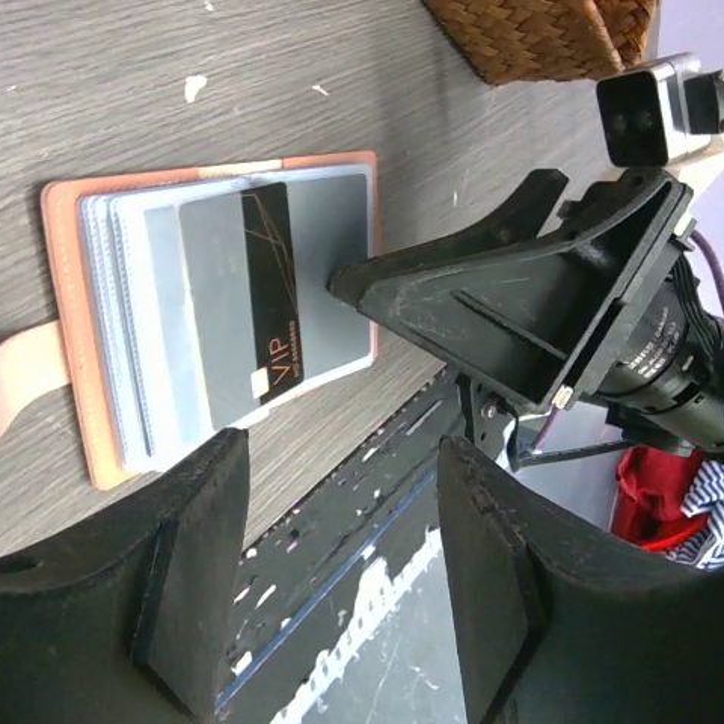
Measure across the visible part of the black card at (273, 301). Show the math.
Physical span ~ 8.4 cm
Edge pixels: (263, 185), (282, 393)
Apparent span = sqrt((282 - 263)**2 + (393 - 185)**2) = 209 px
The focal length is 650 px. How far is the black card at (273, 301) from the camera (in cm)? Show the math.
Distance from the camera = focal length * physical span / apparent span = 650 * 8.4 / 209 = 26.1 cm
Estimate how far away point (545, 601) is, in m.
0.07
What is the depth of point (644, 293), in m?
0.25
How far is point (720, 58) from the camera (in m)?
0.57
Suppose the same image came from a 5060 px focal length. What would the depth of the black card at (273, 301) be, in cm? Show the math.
Distance from the camera = focal length * physical span / apparent span = 5060 * 8.4 / 209 = 203.4 cm
